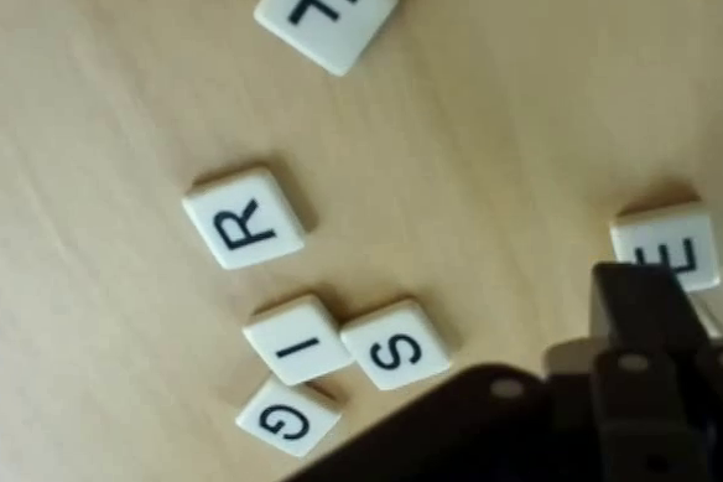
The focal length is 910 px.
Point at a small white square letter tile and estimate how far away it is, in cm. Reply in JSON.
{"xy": [240, 213], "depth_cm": 17.9}
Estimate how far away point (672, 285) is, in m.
0.157
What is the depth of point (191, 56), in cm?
16.6
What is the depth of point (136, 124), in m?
0.175
